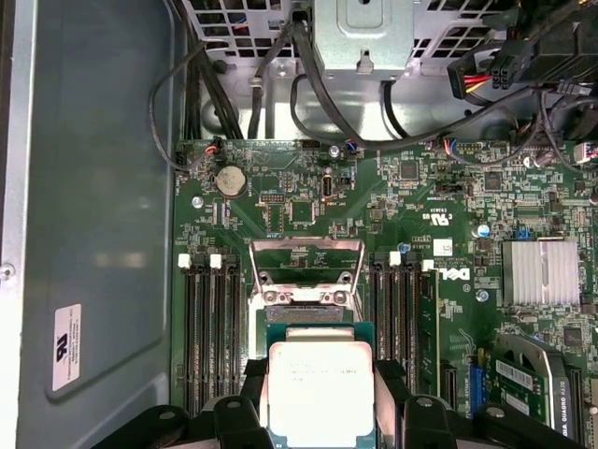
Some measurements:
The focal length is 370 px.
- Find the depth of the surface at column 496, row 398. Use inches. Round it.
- 9 inches or so.
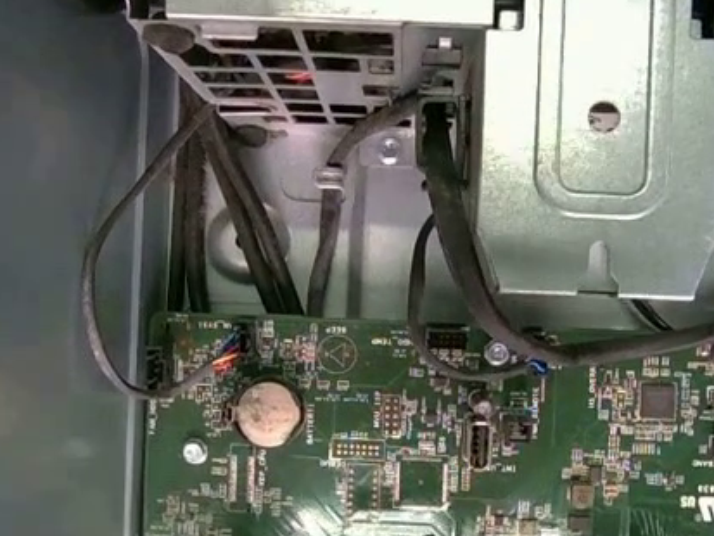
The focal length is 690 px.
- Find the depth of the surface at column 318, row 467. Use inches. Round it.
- 8 inches or so.
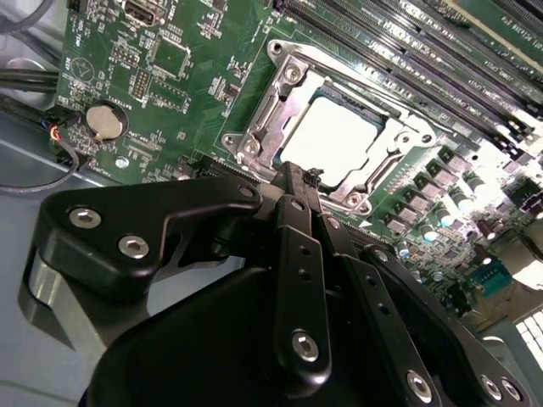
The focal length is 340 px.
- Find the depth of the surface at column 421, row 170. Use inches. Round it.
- 8 inches or so.
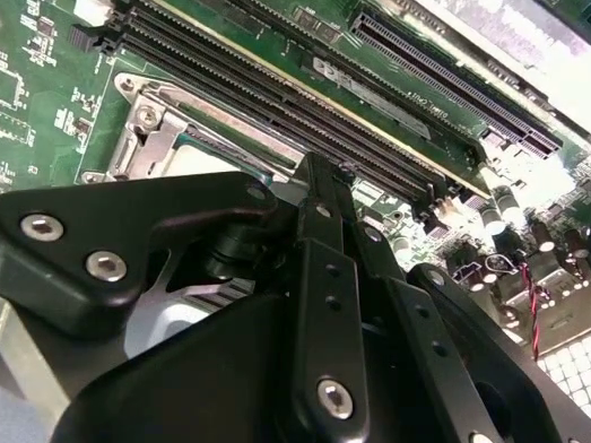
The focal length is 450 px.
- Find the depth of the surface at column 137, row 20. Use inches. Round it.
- 6 inches or so.
